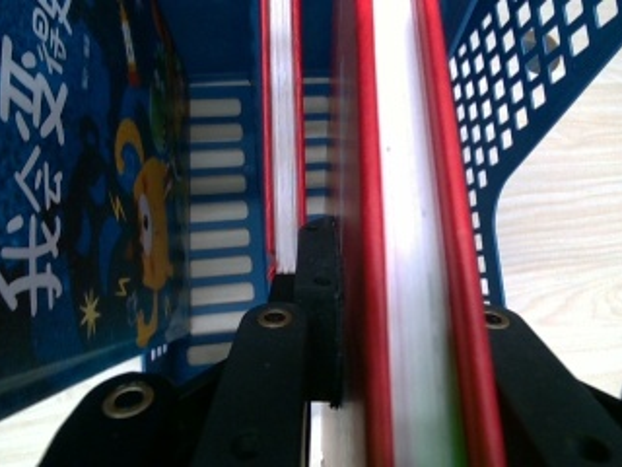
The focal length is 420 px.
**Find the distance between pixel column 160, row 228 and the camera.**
27.0 cm

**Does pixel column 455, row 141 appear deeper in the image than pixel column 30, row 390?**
No

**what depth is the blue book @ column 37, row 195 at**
13.4 cm

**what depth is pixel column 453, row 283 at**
5.8 cm

